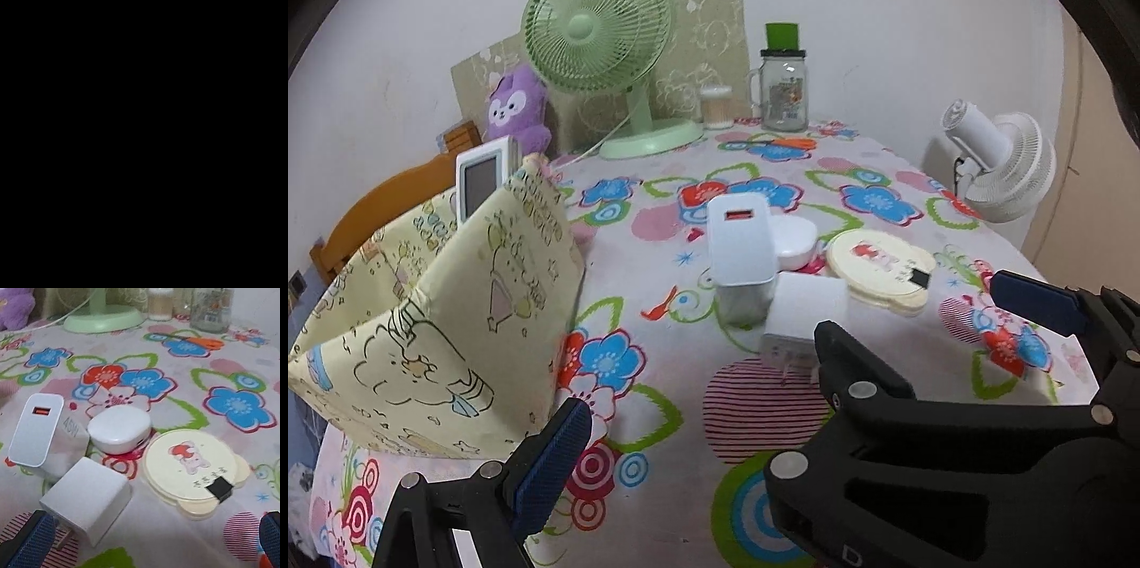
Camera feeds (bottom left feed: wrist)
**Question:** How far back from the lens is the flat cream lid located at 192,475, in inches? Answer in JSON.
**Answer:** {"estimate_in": 7.1}

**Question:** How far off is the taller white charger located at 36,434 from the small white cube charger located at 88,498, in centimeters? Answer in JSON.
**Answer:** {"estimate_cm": 4.8}

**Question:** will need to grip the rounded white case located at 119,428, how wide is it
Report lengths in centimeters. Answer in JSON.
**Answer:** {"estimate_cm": 5.3}

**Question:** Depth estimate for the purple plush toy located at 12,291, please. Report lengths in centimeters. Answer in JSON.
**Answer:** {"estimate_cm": 44.7}

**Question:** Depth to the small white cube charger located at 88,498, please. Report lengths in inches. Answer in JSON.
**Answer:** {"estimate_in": 5.7}

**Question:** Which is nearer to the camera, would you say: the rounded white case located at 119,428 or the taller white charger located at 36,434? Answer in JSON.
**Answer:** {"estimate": "taller white charger"}

